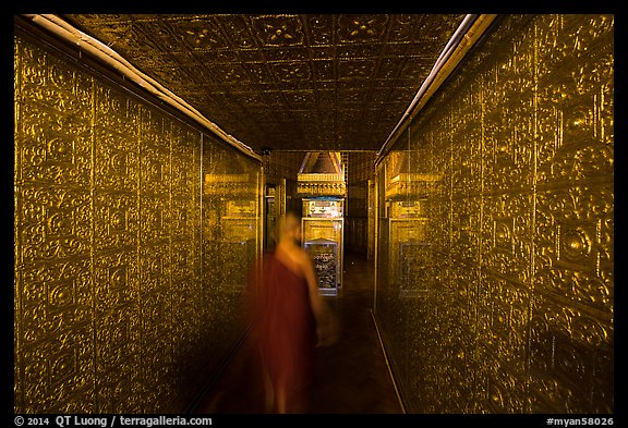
[request] Is the blurred figure at less than 5ft from the camera? Write 1 for yes and 0 for no.
[reply] 0
[request] Is the spot at x=571, y=202 at less than 2.4ft from the camera? Write 1 for yes and 0 for no.
[reply] 0
[request] Is the spot at x=293, y=354 at less than 4ft from the camera? Write 1 for yes and 0 for no.
[reply] 0
